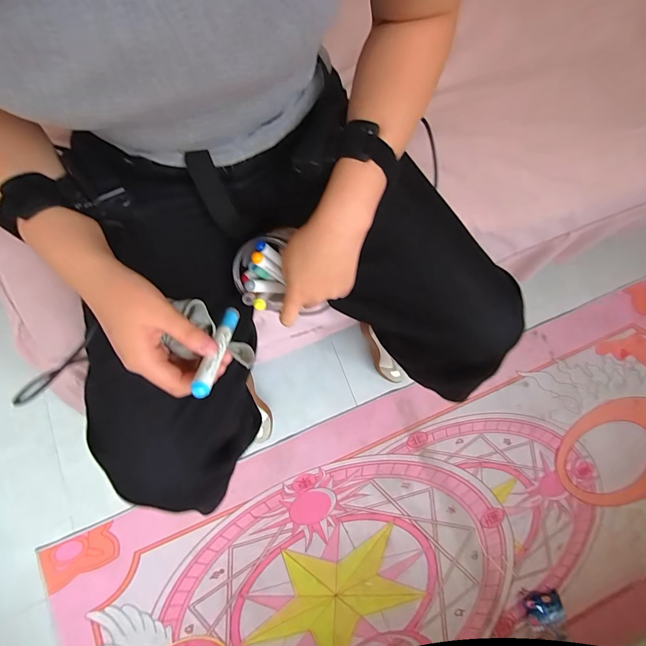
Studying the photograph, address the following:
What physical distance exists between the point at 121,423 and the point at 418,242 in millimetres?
400

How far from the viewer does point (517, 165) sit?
58.3cm

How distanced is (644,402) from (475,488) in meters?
0.521

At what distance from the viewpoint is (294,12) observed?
0.611 feet

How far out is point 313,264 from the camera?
0.350 metres

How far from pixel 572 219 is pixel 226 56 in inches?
24.27

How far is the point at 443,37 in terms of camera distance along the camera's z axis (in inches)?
11.84

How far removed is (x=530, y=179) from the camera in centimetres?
56.7

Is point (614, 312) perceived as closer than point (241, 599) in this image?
No

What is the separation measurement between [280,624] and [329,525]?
238 mm

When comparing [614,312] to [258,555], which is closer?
[258,555]

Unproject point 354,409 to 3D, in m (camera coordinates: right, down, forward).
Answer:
(0.090, 0.241, 0.948)

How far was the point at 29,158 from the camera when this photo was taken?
29.7cm

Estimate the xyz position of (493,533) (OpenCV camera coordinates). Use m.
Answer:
(0.437, 0.540, 0.863)

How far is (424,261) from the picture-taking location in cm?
40.8

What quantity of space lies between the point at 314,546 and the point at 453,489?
1.272ft

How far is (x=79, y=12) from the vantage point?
162mm

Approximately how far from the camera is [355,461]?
2.985 ft

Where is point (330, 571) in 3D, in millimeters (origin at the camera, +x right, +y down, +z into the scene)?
(20, 619, 840)

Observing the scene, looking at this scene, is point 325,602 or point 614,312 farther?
point 614,312

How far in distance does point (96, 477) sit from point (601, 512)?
133.0 centimetres
